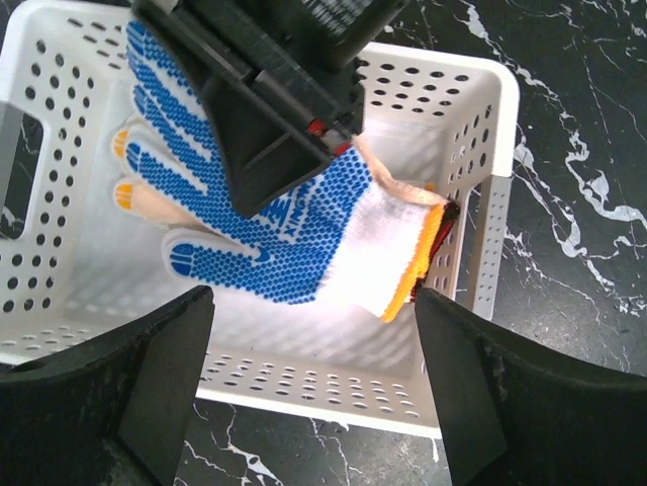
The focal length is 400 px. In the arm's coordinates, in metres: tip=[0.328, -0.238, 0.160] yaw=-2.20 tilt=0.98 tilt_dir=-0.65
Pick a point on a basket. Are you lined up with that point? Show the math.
Basket: pixel (82, 270)
Going straight down, the gripper lands at: (313, 293)
Gap right in the picture ≈ -0.176 m
Gap up in the picture ≈ 0.016 m
Picture right, in the arm's axes = (cos(yaw), sin(yaw)) = (cos(-2.20), sin(-2.20)) = (-0.589, -0.808)
Picture up, in the arm's axes = (-sin(yaw), cos(yaw)) = (0.808, -0.589)
Move = gap right × picture right + gap up × picture up = -0.176 × (-0.589, -0.808) + 0.016 × (0.808, -0.589) = (0.117, 0.133) m
Goal = tip + move = (0.328, -0.238) + (0.117, 0.133) = (0.445, -0.105) m
Length of the move = √(0.117² + 0.133²) = 0.177 m
Lined up (within 0.02 m)? 0.177 ≥ 0.02, so no
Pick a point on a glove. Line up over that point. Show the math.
Glove: pixel (336, 237)
Going straight down, the gripper lands at: (313, 293)
Gap right in the picture ≈ 0.013 m
Gap up in the picture ≈ 0.033 m
Picture right, in the arm's axes = (cos(yaw), sin(yaw)) = (cos(-2.20), sin(-2.20)) = (-0.589, -0.808)
Picture up, in the arm's axes = (-sin(yaw), cos(yaw)) = (0.808, -0.589)
Move = gap right × picture right + gap up × picture up = 0.013 × (-0.589, -0.808) + 0.033 × (0.808, -0.589) = (0.019, -0.030) m
Goal = tip + move = (0.328, -0.238) + (0.019, -0.030) = (0.347, -0.268) m
Length of the move = √(0.019² + (-0.030)²) = 0.036 m
Lined up already (within 0.02 m)? 0.036 ≥ 0.02, so no
